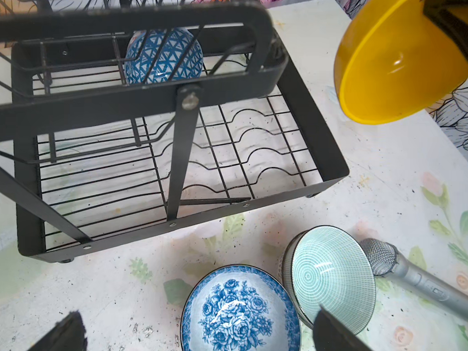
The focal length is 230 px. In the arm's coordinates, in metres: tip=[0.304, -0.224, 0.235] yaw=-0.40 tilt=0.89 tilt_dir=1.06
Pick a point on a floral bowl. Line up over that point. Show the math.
Floral bowl: pixel (239, 324)
Spot straight below the gripper: (174, 311)
Gap right in the image ≈ 0.076 m
Gap up in the image ≈ -0.013 m
Image right, in the arm's axes = (cos(yaw), sin(yaw)) = (cos(-0.40), sin(-0.40)) = (0.921, -0.389)
Image up, in the arm's axes = (-sin(yaw), cos(yaw)) = (0.389, 0.921)
Move = gap right * image right + gap up * image up = 0.076 * (0.921, -0.389) + (-0.013) * (0.389, 0.921) = (0.065, -0.042) m
New position = tip + move = (0.304, -0.224) + (0.065, -0.042) = (0.369, -0.266) m
Length of the move = sqrt(0.065^2 + (-0.042)^2) = 0.077 m
Lined up to begin with (within 0.02 m)? 0.077 >= 0.02, so no
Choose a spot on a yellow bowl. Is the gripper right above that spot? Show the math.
Yellow bowl: pixel (401, 64)
Spot straight below the gripper: (174, 311)
Gap right in the image ≈ 0.186 m
Gap up in the image ≈ 0.188 m
Image right, in the arm's axes = (cos(yaw), sin(yaw)) = (cos(-0.40), sin(-0.40)) = (0.921, -0.389)
Image up, in the arm's axes = (-sin(yaw), cos(yaw)) = (0.389, 0.921)
Move = gap right * image right + gap up * image up = 0.186 * (0.921, -0.389) + 0.188 * (0.389, 0.921) = (0.244, 0.101) m
New position = tip + move = (0.304, -0.224) + (0.244, 0.101) = (0.548, -0.123) m
Length of the move = sqrt(0.244^2 + 0.101^2) = 0.264 m
Lined up (within 0.02 m)? 0.264 >= 0.02, so no
